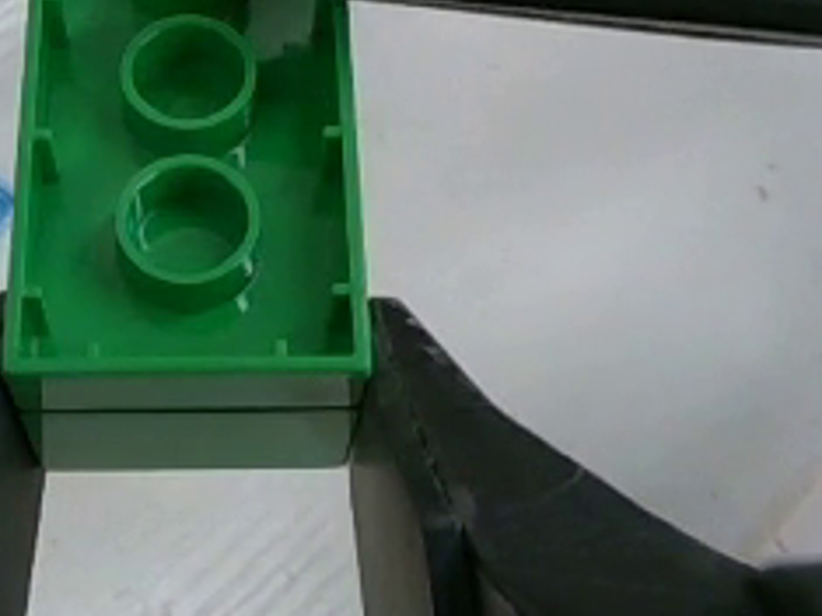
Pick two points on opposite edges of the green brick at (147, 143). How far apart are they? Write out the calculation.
Actual span ≈ 3.1 cm
Edges: (22, 143), (355, 143)
Apparent span = 355 - 22 = 333 px
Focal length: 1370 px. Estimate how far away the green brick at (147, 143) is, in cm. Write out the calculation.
Depth = focal length · actual span / apparent span = 1370 · 3.1 / 333 = 12.8 cm
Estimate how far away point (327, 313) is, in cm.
12.7
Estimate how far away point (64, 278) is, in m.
0.127
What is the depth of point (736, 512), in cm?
36.0
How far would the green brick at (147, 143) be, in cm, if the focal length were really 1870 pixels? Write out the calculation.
Depth = focal length · actual span / apparent span = 1870 · 3.1 / 333 = 17.4 cm
